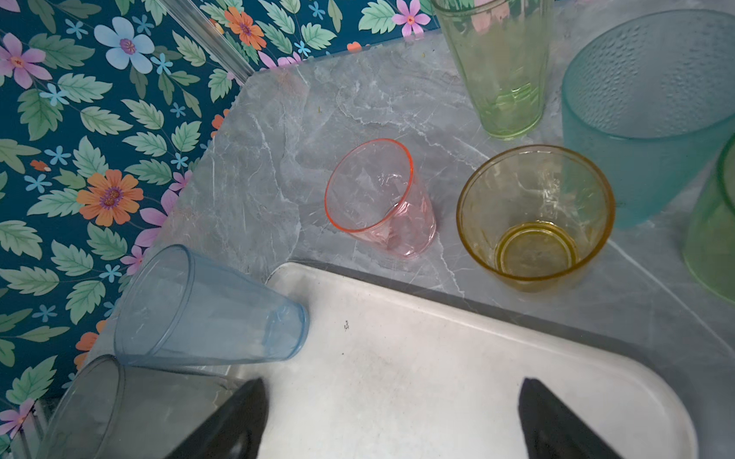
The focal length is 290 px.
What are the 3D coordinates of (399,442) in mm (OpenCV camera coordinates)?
(26, 159, 232)

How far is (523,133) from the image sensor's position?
0.281 metres

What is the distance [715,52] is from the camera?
0.436 feet

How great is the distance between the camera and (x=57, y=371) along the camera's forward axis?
1.950 ft

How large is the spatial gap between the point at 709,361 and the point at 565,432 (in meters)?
0.186

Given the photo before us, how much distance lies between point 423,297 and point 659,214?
0.191 meters

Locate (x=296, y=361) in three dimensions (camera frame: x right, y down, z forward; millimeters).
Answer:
(-72, 131, 315)

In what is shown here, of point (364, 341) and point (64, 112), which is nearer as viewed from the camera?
point (364, 341)

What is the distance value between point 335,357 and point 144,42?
0.707 metres

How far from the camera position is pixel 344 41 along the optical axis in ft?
1.803

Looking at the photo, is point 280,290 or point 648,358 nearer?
point 648,358

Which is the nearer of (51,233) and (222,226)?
(222,226)

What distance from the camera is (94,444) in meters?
0.212

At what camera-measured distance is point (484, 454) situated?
0.657 ft

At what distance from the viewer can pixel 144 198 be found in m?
0.658

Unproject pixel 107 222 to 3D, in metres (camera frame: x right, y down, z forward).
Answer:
(-0.510, -0.013, 0.617)

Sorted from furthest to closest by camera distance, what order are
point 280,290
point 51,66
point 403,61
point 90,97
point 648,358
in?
point 90,97 > point 51,66 > point 403,61 > point 280,290 > point 648,358

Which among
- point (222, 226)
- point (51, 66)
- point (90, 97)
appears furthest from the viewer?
point (90, 97)

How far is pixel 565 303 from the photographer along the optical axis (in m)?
0.211

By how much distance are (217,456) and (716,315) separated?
0.887 ft

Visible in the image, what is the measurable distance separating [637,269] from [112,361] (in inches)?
15.03

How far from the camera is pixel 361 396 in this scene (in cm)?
26.3

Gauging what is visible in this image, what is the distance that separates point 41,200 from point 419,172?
65.8 centimetres
